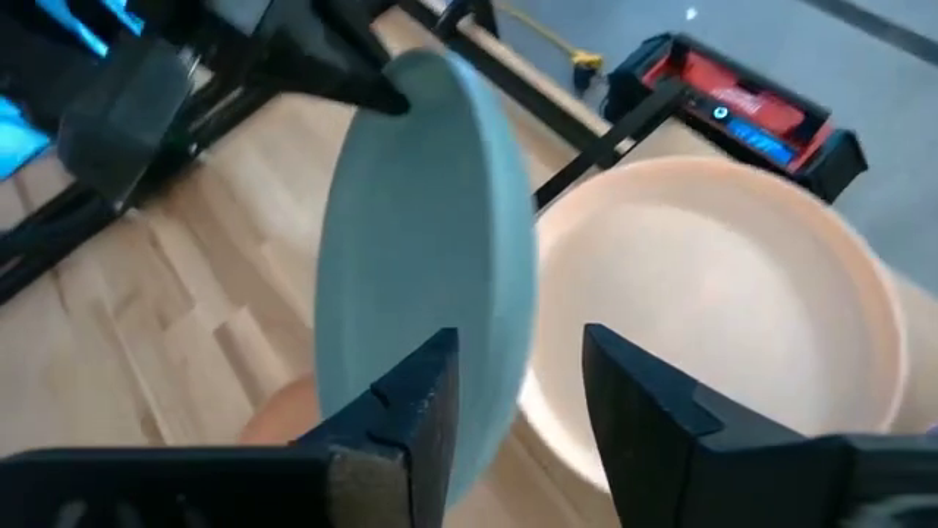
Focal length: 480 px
Am I, at my fingertips, closer than 10 inches to the peach plate at (x=704, y=294)? Yes or no?
Yes
